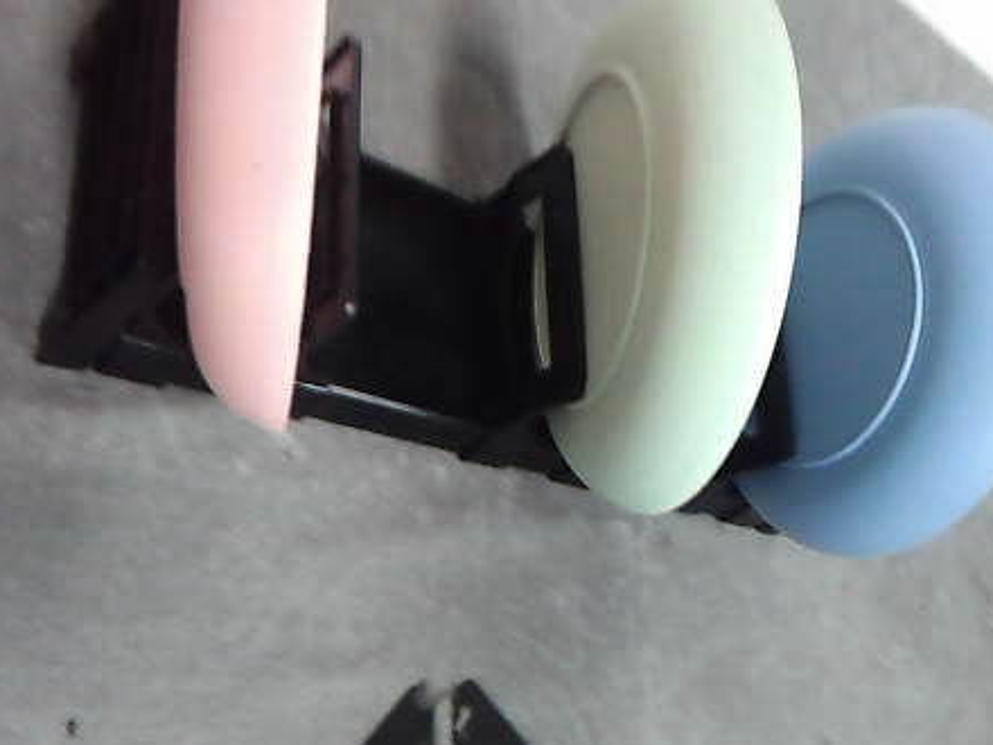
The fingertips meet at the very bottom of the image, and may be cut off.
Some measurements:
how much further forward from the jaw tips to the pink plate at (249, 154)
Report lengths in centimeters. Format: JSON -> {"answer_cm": 12}
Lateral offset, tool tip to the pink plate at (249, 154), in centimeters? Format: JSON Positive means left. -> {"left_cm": 4}
